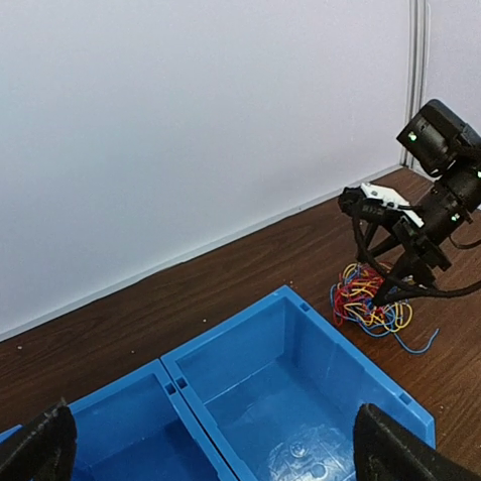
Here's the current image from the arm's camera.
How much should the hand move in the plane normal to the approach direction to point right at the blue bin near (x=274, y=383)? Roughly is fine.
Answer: right by 7 centimeters, down by 22 centimeters
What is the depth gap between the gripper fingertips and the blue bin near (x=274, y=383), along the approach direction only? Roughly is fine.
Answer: 22 centimeters
